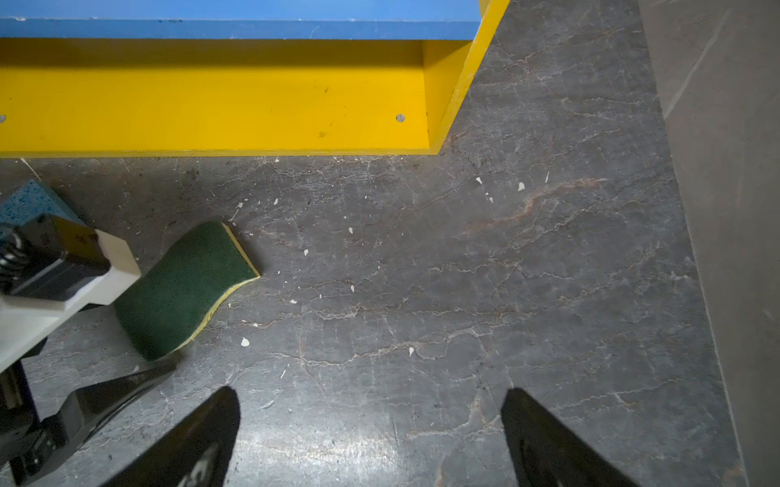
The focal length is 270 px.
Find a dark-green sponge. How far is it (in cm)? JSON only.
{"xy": [169, 305], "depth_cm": 25.2}
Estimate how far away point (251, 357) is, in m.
0.26
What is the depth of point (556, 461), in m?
0.07
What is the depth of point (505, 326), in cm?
27.1
